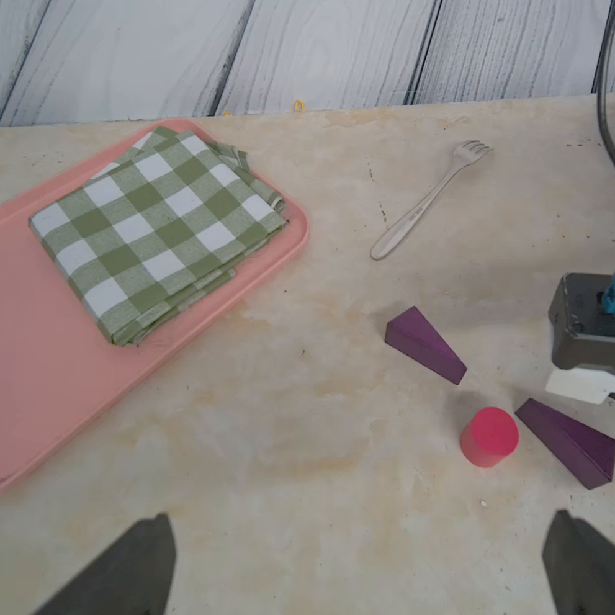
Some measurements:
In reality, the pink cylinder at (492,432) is 38 mm wide.
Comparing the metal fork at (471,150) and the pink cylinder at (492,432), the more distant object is the metal fork.
